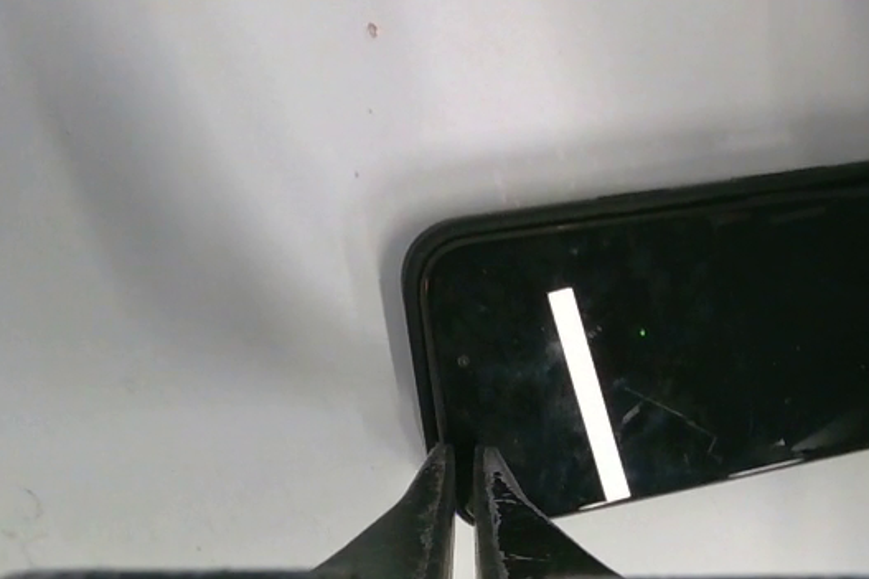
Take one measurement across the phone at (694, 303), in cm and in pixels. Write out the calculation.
True size ≈ 7.9 cm
Opposite edges: (678, 189), (719, 480)
Size in pixels = sqrt((719 - 678)^2 + (480 - 189)^2) = 294 px
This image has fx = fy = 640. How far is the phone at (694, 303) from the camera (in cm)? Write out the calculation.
Distance from the camera = focal length * true size / size in pixels = 640 * 7.9 / 294 = 17.2 cm
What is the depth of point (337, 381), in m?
0.156
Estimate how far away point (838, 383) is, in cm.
17.5
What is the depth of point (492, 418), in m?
0.158
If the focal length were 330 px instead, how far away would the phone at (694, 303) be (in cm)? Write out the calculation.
Distance from the camera = focal length * true size / size in pixels = 330 * 7.9 / 294 = 8.9 cm
